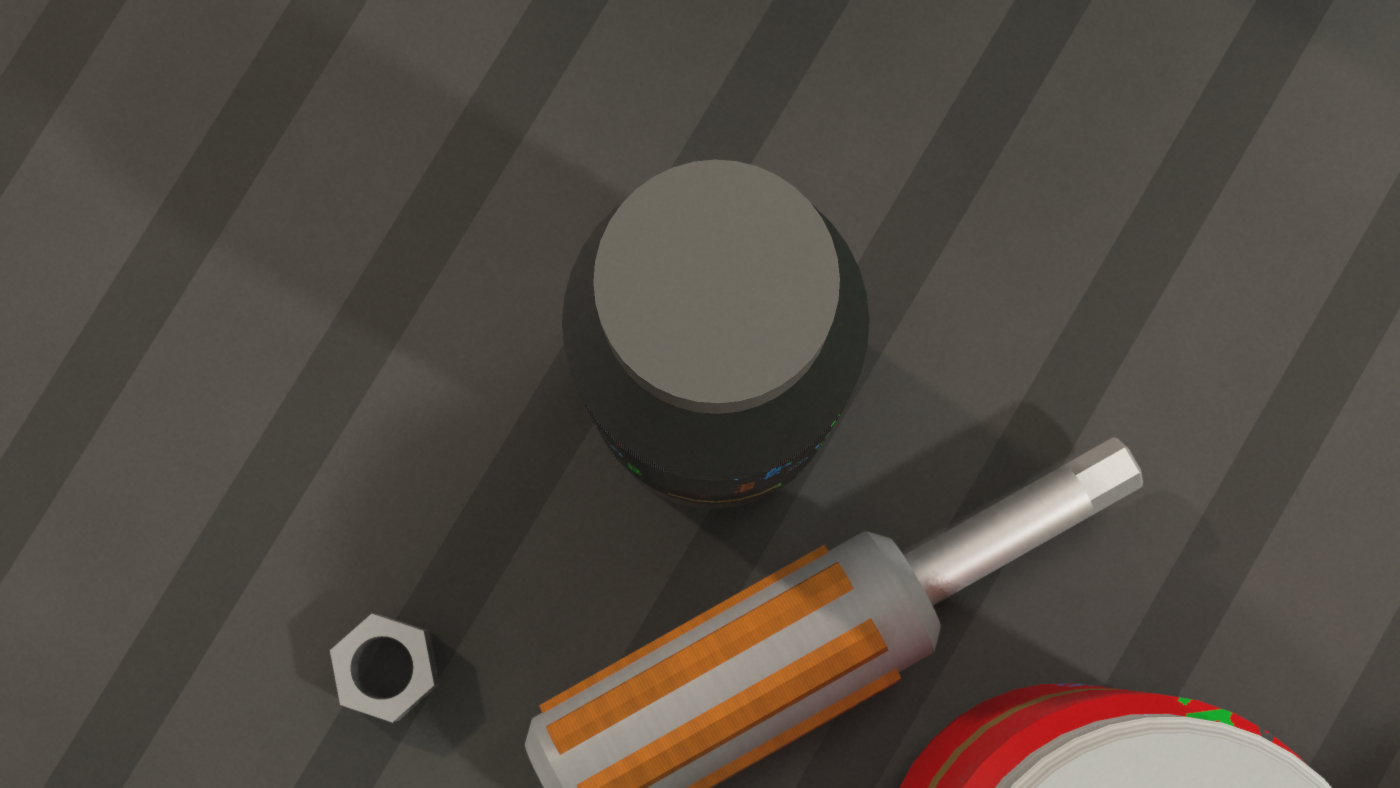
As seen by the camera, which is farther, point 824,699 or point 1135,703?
point 824,699

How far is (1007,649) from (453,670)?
0.095 m

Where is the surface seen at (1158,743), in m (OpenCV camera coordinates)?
(0.059, 0.045, 0.288)

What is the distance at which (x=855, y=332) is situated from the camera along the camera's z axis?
0.302 metres

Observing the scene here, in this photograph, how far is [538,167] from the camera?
0.394 meters

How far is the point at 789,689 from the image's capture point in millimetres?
360

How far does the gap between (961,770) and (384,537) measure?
0.385ft

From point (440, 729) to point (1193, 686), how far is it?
129 mm

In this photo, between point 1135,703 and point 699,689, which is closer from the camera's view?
point 1135,703

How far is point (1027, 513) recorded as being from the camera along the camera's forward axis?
37.0cm

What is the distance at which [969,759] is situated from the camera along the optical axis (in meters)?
0.321

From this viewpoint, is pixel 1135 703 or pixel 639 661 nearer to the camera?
pixel 1135 703

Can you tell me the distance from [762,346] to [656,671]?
0.343 ft

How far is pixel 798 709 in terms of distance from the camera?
14.32 inches

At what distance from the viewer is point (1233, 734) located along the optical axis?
0.289 m

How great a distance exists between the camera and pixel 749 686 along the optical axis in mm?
361

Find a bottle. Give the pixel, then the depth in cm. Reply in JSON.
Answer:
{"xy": [715, 332], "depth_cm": 27.3}

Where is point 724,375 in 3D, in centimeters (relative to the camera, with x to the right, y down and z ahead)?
(0.3, -0.2, 27.2)
